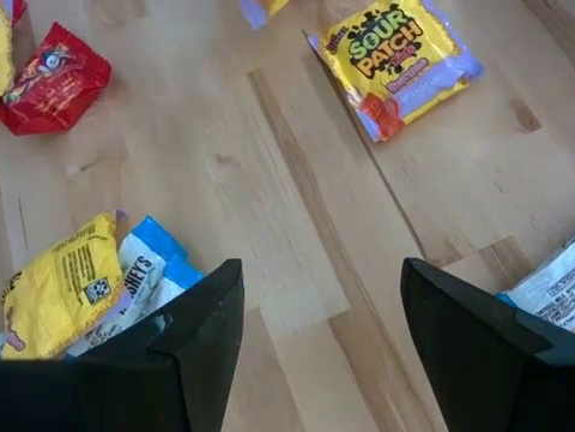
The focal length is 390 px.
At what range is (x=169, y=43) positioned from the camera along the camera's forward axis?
26.3cm

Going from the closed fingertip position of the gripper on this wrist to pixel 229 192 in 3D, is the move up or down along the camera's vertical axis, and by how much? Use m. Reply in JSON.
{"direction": "up", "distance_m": 0.031}

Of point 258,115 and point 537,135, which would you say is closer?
point 537,135

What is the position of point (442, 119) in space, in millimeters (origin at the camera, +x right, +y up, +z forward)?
(86, 53, 212)

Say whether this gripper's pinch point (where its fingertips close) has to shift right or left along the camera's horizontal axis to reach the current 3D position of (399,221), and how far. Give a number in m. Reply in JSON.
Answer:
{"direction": "right", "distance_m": 0.045}

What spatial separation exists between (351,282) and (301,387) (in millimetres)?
57

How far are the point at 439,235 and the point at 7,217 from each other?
0.261 metres

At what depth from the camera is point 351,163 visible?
215mm

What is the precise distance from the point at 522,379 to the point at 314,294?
142 millimetres

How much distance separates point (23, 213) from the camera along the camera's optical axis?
0.249 metres

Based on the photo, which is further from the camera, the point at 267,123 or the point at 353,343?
the point at 267,123

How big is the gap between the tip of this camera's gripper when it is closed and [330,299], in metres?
0.093

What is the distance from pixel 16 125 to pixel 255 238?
168 mm

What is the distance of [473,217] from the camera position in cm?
19.5

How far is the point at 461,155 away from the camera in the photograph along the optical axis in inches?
8.06

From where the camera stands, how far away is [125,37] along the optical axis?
10.69 inches

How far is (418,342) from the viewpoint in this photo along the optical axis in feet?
0.319

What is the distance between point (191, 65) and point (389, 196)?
154 mm

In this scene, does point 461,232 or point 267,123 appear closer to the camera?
point 461,232

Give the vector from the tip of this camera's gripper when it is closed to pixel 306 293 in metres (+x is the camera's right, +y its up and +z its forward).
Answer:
(-0.003, -0.022, 0.093)

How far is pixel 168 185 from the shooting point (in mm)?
234

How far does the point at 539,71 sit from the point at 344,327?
0.573ft

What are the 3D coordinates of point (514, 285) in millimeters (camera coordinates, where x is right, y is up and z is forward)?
(109, -33, 183)

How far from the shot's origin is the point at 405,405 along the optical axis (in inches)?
7.07

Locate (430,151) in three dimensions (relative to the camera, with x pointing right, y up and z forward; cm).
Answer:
(7.8, 3.5, 20.8)
